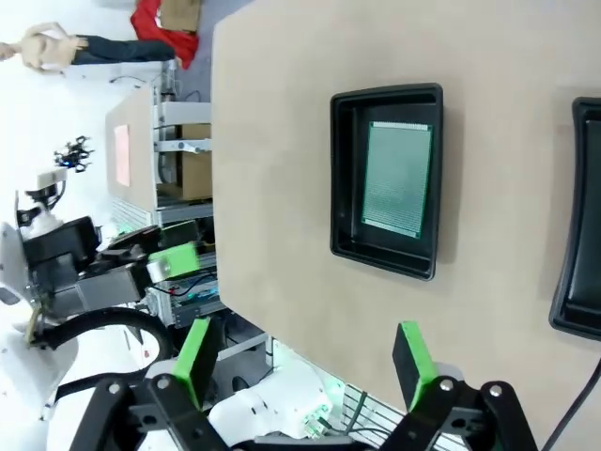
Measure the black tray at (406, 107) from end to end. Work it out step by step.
Actual span ≈ 19.2 cm
Endpoints: (386, 86), (386, 270)
Span in pixels = 270 - 86 = 184 px
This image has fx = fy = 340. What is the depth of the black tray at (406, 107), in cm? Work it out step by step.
Distance = focal length · actual span / span in pixels = 340 · 19.2 / 184 = 35.5 cm
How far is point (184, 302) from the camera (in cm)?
176.3
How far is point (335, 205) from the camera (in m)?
0.394
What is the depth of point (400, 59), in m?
0.323
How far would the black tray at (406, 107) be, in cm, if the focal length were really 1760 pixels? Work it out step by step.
Distance = focal length · actual span / span in pixels = 1760 · 19.2 / 184 = 183.7 cm
